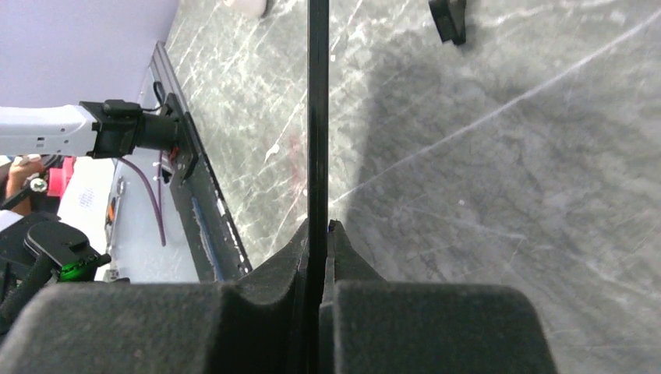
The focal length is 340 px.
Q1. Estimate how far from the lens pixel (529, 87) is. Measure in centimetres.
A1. 21.5

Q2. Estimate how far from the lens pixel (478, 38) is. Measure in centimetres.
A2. 24.1

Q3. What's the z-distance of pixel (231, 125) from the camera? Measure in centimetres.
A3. 49.2

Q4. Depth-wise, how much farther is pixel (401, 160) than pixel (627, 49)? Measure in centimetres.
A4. 9.7

